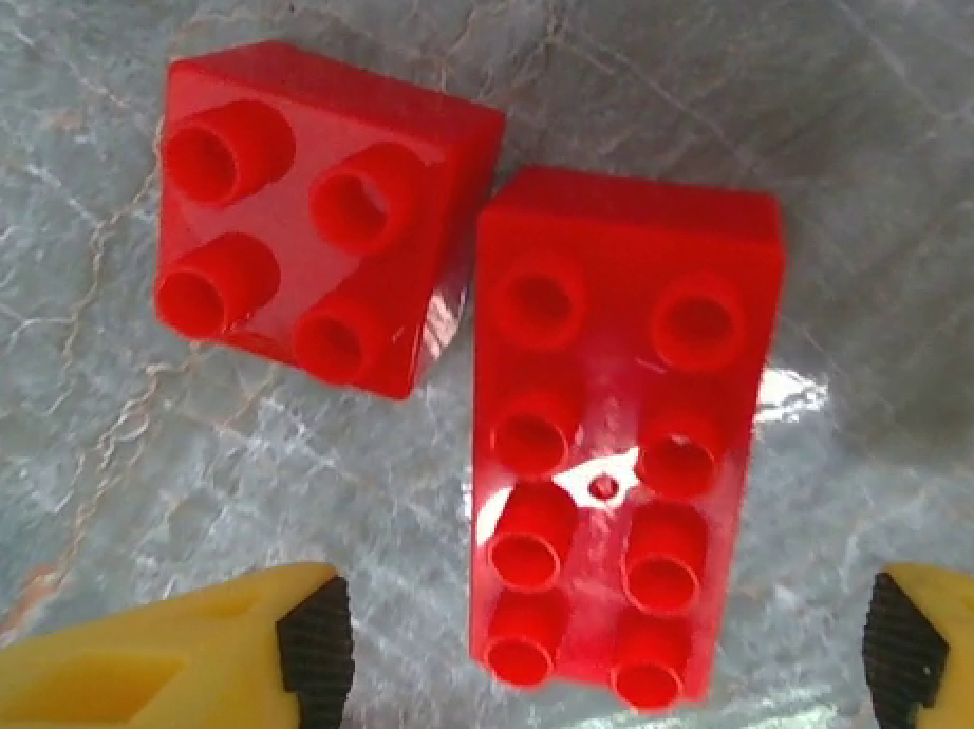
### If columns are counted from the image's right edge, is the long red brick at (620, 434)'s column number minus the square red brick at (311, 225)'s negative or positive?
Negative.

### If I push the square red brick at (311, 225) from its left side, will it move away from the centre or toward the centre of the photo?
Toward the centre.

